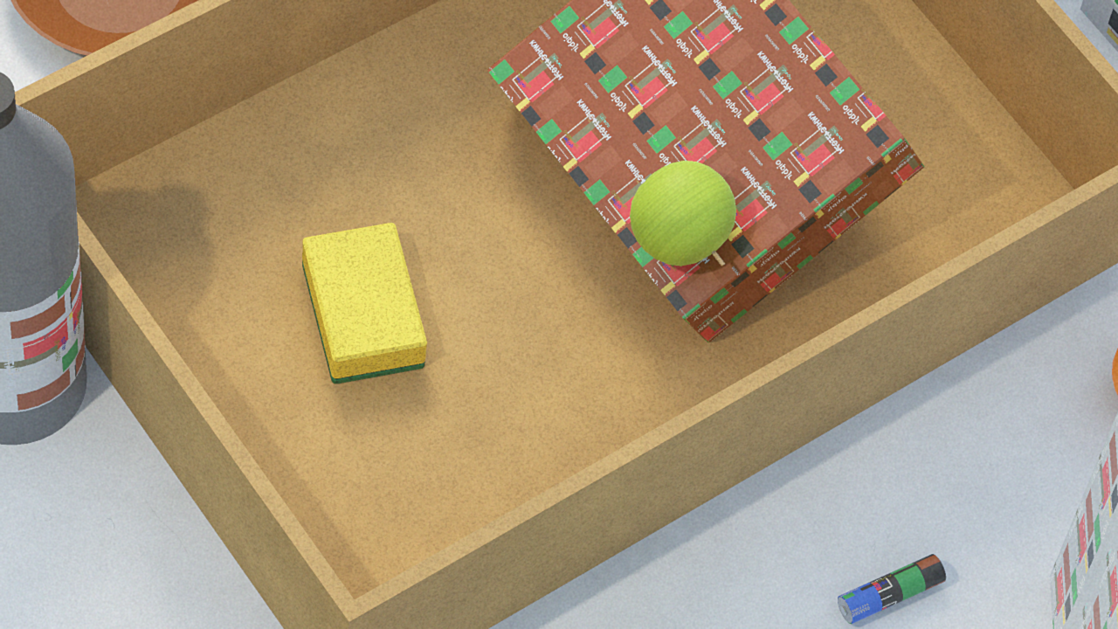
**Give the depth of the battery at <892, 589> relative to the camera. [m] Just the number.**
2.24

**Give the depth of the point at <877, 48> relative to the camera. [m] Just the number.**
2.46

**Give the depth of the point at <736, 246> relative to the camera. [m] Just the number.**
2.28

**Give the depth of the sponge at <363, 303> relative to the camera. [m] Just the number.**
2.30

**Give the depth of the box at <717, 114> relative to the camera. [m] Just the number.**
2.31

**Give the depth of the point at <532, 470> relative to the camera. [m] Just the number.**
2.28

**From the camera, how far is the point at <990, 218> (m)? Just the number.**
2.40

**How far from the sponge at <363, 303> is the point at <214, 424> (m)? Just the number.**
0.18

